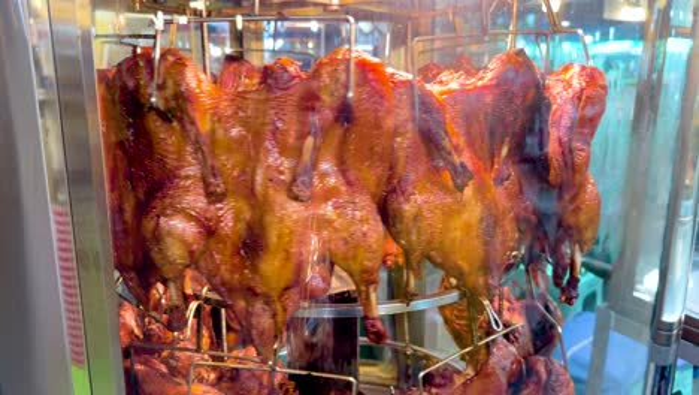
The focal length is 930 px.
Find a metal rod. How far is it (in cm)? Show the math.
Position in the image: (281, 20)
Endpoints: (165, 17), (356, 47)
Size in pixels = sqrt((356 - 165)^2 + (47 - 17)^2) = 193 px
Real size: about 23.4 cm
Depth = focal length * real size / size in pixels = 930 * 23.4 / 193 = 112.8 cm
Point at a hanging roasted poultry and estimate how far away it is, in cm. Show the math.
Position in the image: (172, 166)
Endpoints: (148, 53), (181, 328)
Size in pixels = sqrt((181 - 148)^2 + (328 - 53)^2) = 277 px
Real size: about 34.9 cm
Depth = focal length * real size / size in pixels = 930 * 34.9 / 277 = 117.2 cm
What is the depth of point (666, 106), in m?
1.429
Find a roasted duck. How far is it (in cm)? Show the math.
Position in the image: (574, 169)
Endpoints: (568, 301), (577, 65)
Size in pixels = sqrt((577 - 568)^2 + (301 - 65)^2) = 236 px
Real size: about 34.5 cm
Depth = focal length * real size / size in pixels = 930 * 34.5 / 236 = 136.0 cm
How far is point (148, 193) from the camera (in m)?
1.198
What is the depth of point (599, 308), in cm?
168.4
